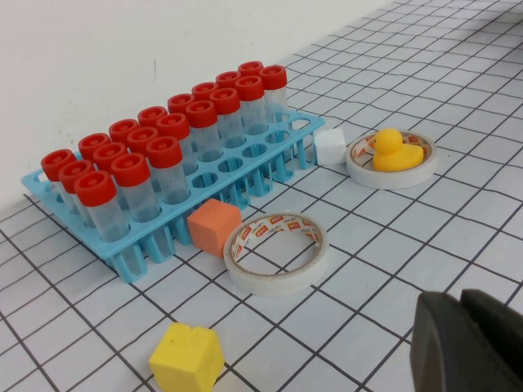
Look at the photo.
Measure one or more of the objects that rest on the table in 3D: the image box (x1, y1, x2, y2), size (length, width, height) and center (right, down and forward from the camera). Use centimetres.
1. white tape roll: [224, 212, 329, 296]; [9.1, 8.9, 1.7]; [1.4, 5.0, 43.4] cm

